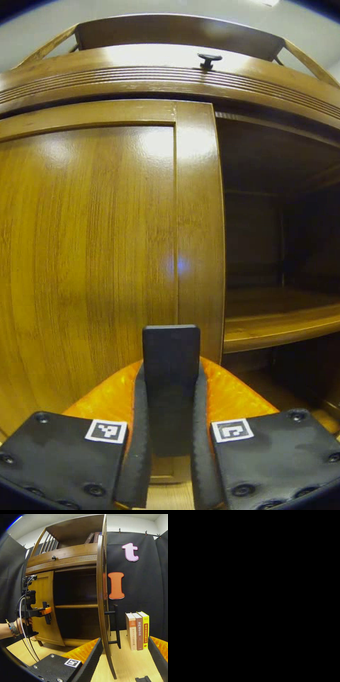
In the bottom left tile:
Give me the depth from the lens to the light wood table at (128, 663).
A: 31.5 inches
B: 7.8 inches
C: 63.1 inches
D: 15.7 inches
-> D
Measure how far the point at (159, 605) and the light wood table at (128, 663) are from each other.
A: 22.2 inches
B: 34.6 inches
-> B
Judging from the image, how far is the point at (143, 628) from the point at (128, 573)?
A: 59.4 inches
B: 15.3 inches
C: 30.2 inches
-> C
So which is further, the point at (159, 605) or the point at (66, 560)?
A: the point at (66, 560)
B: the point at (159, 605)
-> B
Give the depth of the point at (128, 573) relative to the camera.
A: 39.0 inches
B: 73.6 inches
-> A
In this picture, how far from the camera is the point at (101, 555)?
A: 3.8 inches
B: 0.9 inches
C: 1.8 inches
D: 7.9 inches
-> D
